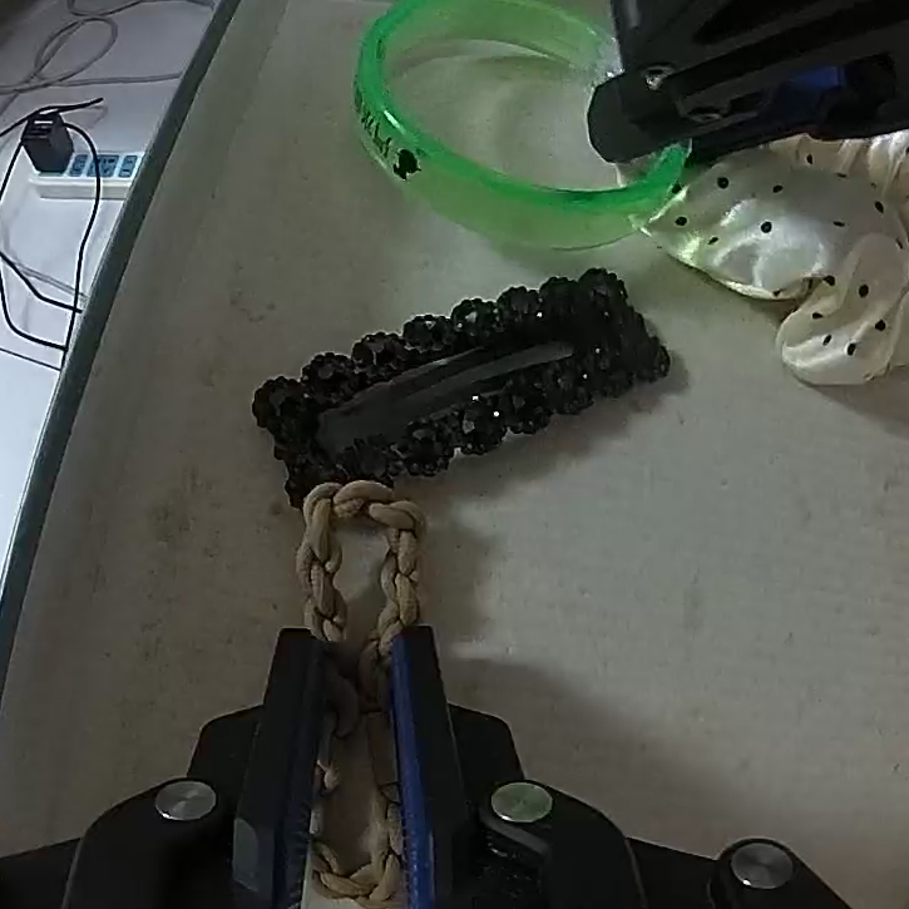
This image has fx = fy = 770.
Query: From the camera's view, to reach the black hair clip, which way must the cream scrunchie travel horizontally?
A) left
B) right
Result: A)
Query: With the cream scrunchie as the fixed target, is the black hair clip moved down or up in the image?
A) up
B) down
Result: A)
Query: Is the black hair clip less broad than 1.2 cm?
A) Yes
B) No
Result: B)
